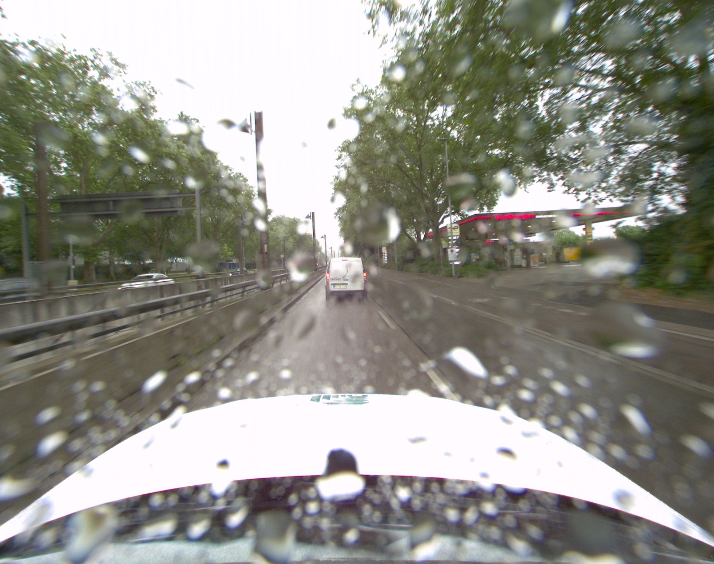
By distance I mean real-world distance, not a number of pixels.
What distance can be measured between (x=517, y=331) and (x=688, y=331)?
9.21ft

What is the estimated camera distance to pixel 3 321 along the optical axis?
391 inches

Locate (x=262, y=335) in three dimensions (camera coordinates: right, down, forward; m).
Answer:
(-2.11, 1.15, 7.75)

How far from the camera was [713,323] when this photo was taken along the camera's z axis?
7374 mm

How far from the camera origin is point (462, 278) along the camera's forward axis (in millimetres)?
24755

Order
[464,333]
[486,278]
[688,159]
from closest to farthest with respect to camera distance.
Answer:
[464,333], [688,159], [486,278]

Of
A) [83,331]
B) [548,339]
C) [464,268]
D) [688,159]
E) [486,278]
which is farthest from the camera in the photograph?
[464,268]

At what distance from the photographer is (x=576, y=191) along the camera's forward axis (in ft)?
97.4

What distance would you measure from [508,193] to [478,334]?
36270 mm

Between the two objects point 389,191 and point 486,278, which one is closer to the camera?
point 486,278

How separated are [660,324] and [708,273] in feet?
17.3

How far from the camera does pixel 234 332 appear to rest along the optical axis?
7296mm

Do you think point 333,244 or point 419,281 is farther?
point 419,281

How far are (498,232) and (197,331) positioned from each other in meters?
56.7

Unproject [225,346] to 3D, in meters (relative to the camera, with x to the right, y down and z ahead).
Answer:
(-2.30, 1.10, 6.07)

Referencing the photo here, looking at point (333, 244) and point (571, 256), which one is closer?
point (333, 244)

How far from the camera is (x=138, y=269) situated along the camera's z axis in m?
69.9

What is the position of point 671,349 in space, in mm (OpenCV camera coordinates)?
(5027, 1044, 6076)

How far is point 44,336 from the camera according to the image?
11436mm

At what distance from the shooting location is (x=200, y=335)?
5.76m

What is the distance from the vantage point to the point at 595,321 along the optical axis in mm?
8444

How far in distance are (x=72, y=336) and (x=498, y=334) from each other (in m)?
14.5

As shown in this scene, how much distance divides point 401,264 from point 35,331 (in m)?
41.0
